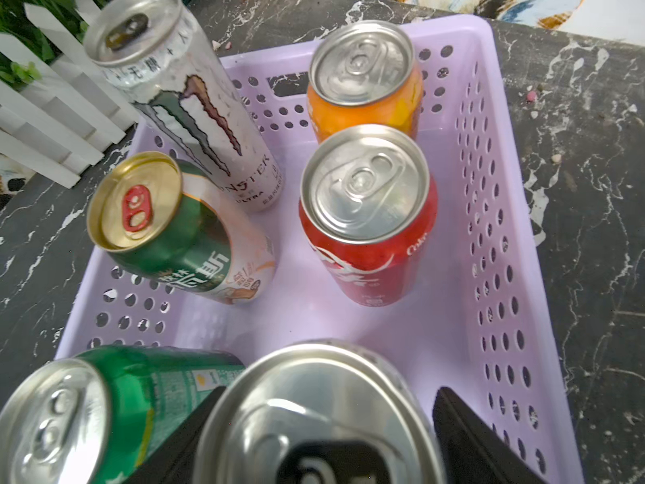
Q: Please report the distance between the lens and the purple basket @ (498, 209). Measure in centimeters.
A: 14.7 cm
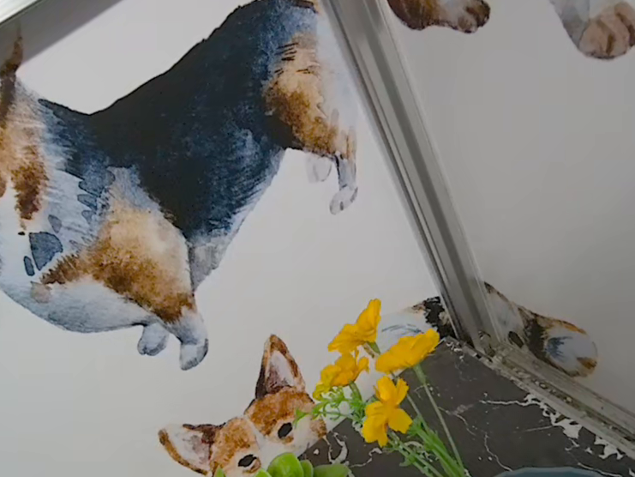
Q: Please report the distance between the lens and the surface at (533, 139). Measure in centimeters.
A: 40.1 cm
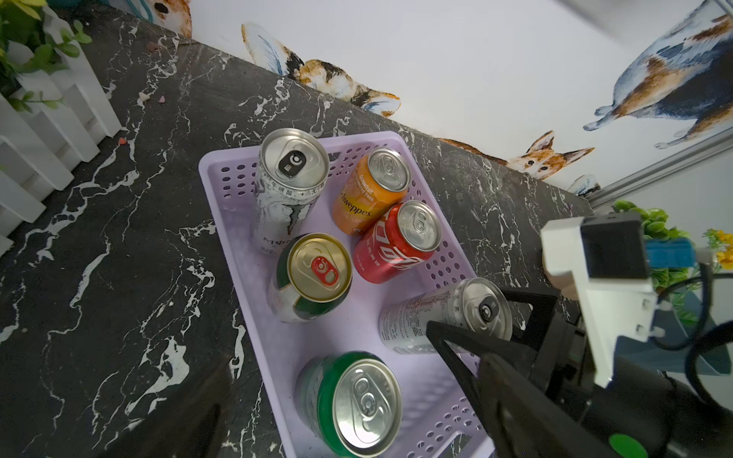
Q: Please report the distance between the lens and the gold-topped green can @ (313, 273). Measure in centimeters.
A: 20.5 cm
